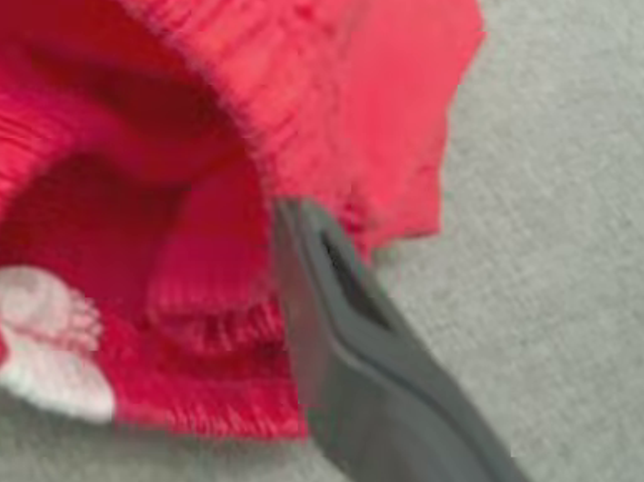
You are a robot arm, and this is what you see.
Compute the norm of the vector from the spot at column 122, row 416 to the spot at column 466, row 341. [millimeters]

roughly 86 mm

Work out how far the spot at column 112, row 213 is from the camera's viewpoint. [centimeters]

13.9 cm.

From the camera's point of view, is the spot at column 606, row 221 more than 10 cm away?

Yes.

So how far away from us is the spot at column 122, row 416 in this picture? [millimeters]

About 126 mm from the camera.

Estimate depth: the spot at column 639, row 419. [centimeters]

Its depth is about 20.4 cm.

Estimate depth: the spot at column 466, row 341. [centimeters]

I'd estimate 18.8 cm.

